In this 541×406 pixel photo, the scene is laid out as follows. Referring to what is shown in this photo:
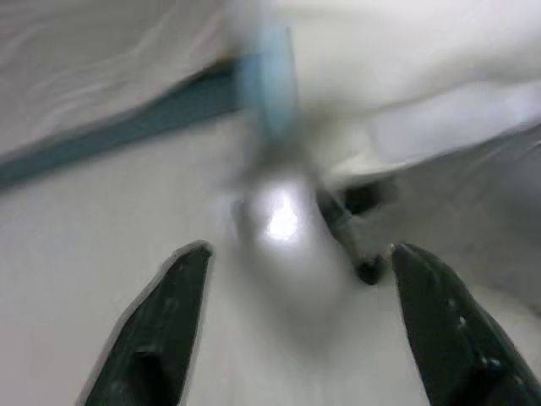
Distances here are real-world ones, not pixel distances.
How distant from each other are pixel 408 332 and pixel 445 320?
0.81 inches

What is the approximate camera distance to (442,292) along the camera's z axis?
0.264 feet

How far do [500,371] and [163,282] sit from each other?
2.88 inches

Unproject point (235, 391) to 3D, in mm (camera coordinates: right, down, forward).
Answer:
(-62, 310, 560)

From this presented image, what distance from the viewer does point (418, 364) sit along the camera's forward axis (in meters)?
0.084

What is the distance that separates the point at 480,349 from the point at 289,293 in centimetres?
59.7

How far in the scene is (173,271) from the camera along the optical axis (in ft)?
0.284

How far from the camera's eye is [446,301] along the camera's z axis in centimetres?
7.9

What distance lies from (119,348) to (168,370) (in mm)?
11

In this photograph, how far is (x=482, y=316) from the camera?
73 millimetres

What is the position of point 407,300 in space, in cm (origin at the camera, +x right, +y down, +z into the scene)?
(3.8, 2.8, 9.7)

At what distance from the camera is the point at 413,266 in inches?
3.55

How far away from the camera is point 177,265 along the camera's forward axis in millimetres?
90

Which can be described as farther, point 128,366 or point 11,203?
point 11,203

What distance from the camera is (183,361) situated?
0.078 meters
